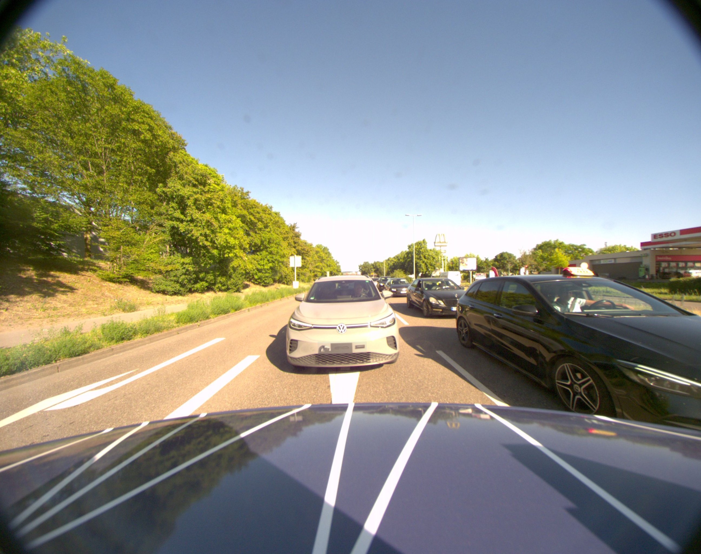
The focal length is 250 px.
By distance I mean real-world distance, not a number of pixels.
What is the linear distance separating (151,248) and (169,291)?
4607 millimetres

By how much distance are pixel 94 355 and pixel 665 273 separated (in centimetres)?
5749

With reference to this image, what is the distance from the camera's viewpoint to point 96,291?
11606mm

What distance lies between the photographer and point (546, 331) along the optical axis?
304 centimetres

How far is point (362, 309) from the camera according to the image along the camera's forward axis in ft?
15.0

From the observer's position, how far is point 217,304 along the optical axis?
1036 centimetres

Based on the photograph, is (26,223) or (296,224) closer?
(26,223)

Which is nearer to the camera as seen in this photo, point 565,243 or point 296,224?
point 296,224

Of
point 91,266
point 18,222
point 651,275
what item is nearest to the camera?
point 18,222

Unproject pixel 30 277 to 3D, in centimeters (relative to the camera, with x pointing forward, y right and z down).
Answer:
(1033, -1349, -9)

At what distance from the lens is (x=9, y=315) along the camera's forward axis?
7846mm

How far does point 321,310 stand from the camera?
457 centimetres

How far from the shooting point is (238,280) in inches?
822

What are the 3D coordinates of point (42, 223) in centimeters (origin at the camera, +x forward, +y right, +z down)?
(1101, -1386, -250)

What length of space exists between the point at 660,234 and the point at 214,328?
4457 centimetres

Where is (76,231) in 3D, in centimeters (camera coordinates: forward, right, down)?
(1108, -1238, -218)

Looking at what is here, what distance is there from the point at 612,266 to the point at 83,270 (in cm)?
6232

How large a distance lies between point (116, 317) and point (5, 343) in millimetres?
4000

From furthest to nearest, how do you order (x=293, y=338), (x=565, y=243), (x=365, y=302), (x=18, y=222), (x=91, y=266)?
(x=565, y=243) > (x=91, y=266) > (x=18, y=222) > (x=365, y=302) > (x=293, y=338)

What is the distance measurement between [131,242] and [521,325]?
19.1m

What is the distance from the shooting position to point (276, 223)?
32724 millimetres

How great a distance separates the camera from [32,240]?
9.94 metres
